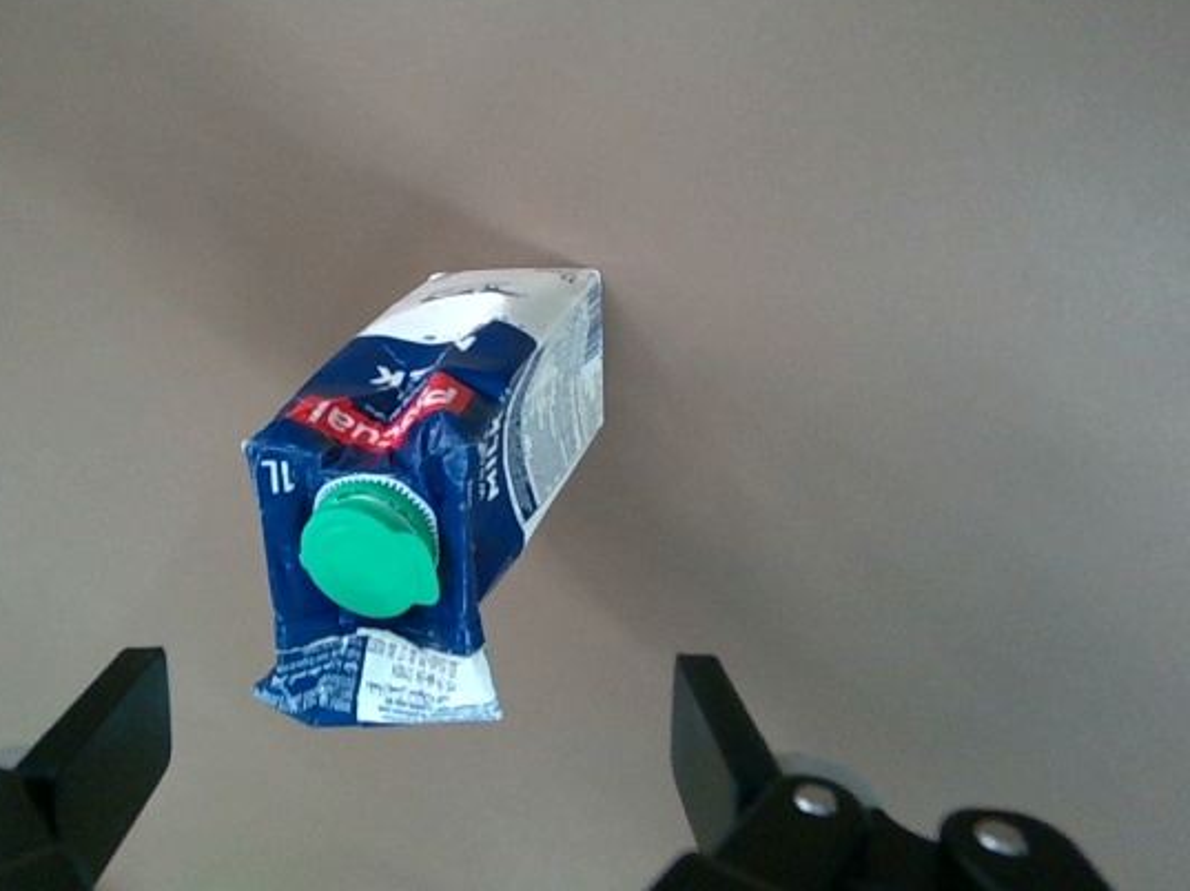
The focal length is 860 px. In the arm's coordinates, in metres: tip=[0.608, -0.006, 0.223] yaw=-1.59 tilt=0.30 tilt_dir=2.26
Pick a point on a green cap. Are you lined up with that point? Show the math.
Green cap: pixel (371, 535)
Spot straight below the gripper: (469, 585)
Gap right in the image ~ -0.021 m
Gap up in the image ~ 0.014 m
Image right, in the arm's axes = (cos(yaw), sin(yaw)) = (cos(-1.59), sin(-1.59)) = (-0.019, -1.000)
Image up, in the arm's axes = (-sin(yaw), cos(yaw)) = (1.000, -0.019)
Move = gap right * image right + gap up * image up = -0.021 * (-0.019, -1.000) + 0.014 * (1.000, -0.019) = (0.014, 0.021) m
New position = tip + move = (0.608, -0.006) + (0.014, 0.021) = (0.622, 0.015) m
Distance to move = sqrt(0.014**2 + 0.021**2) = 0.025 m
Lined up (within 0.02 m)? 0.025 >= 0.02, so no
